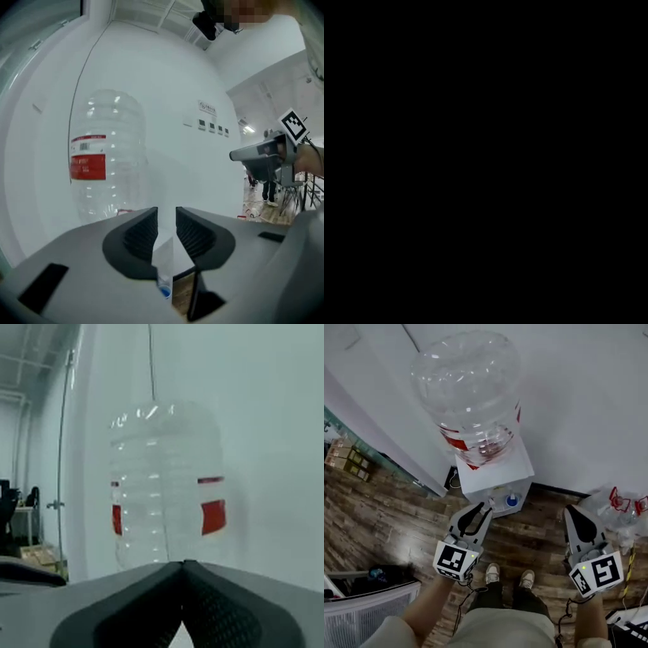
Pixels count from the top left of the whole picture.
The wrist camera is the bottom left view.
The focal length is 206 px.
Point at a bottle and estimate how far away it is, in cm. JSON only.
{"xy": [165, 479], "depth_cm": 34.1}
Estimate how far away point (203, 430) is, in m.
0.375
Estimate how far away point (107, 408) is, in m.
0.889
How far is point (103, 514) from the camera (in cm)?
83.2
